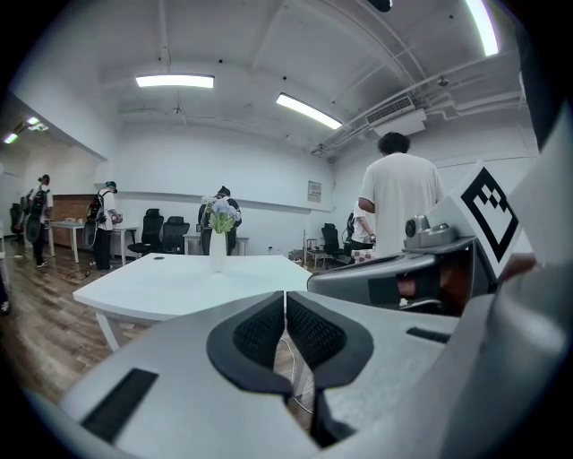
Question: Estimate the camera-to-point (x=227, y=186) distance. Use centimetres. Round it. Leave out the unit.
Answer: 271

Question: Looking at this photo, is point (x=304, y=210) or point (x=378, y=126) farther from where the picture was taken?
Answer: point (x=304, y=210)

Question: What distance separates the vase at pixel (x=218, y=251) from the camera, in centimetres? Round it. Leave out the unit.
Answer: 55

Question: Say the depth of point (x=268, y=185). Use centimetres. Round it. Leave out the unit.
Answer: 307

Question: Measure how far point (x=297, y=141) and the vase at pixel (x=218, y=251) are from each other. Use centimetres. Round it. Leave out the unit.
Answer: 345

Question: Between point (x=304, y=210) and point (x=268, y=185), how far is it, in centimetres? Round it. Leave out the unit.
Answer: 117

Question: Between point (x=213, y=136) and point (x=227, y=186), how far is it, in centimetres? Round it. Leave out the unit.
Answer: 120

